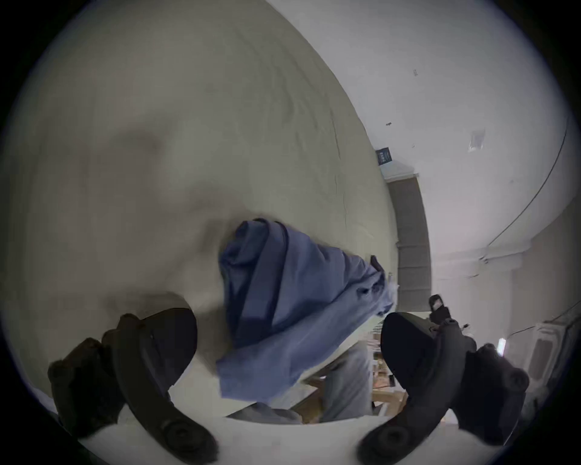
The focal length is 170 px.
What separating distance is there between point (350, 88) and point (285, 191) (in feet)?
3.349

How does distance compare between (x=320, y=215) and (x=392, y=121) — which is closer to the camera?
(x=320, y=215)

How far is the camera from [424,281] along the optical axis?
962 millimetres

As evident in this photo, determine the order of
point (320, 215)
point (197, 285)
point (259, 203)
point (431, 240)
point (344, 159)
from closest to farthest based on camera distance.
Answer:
point (197, 285)
point (259, 203)
point (320, 215)
point (344, 159)
point (431, 240)

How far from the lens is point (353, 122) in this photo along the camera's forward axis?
72.7 cm

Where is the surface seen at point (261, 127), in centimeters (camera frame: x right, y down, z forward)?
(-3.6, -13.0, 18.4)

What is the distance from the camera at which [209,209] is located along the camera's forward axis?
0.131 meters

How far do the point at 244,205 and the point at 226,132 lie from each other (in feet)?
0.255

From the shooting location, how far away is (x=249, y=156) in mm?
168

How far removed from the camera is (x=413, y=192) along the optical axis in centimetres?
119.2

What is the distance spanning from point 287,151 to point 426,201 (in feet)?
7.369

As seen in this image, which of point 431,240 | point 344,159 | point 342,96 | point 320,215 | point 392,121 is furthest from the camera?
point 431,240

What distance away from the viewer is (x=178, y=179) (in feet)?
0.359

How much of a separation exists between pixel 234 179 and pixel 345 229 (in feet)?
0.924

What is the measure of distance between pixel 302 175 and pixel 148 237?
0.703ft

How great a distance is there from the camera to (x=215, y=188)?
13.5 centimetres

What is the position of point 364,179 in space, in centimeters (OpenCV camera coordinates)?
(29.8, -21.6, 63.1)

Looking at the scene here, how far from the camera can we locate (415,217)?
113.3 cm

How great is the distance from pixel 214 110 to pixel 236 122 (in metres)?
0.028

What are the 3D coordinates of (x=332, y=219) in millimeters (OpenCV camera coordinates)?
(79, -26, 318)

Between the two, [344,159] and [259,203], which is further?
[344,159]

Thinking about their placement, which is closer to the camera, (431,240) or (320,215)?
(320,215)

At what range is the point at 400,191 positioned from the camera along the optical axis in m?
1.258
